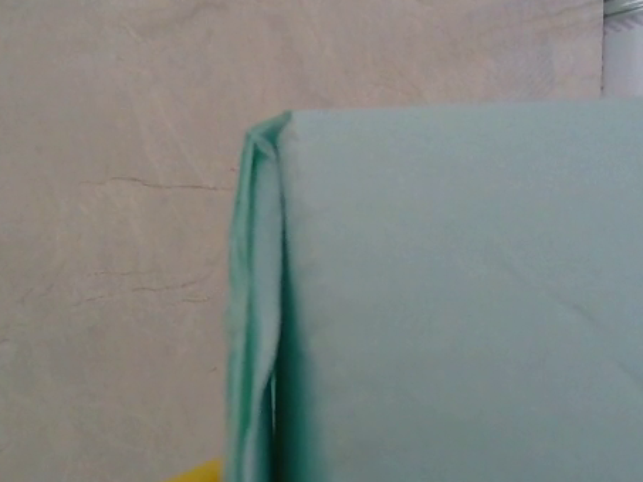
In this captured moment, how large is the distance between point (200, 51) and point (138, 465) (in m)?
0.131

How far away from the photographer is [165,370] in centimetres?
16.6

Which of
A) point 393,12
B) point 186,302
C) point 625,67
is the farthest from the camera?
point 625,67

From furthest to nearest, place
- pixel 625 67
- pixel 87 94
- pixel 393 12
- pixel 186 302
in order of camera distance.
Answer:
pixel 625 67, pixel 393 12, pixel 186 302, pixel 87 94

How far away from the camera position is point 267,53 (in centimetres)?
20.7

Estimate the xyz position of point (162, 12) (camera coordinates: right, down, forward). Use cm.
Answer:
(-4.9, -7.0, 17.0)

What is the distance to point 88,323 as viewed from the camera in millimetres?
146

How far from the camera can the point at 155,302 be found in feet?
0.538

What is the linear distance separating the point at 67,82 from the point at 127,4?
0.107 ft

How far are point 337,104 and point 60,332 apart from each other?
5.89 inches

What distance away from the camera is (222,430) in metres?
0.182

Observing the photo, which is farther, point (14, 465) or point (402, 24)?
point (402, 24)

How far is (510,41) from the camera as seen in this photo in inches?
15.99

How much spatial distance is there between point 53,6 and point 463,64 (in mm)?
257

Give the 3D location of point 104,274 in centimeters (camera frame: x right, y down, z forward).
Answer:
(-6.1, 0.9, 15.1)

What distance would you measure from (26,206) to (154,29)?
6.8cm

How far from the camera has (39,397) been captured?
13.5 cm

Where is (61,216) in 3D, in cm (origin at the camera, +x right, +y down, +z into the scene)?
(-6.8, -0.7, 14.2)

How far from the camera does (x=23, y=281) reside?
5.24 inches

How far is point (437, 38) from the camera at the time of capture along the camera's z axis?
31.7 centimetres

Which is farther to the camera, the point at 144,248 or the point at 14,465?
the point at 144,248

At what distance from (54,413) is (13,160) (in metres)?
0.065

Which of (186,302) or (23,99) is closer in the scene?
(23,99)
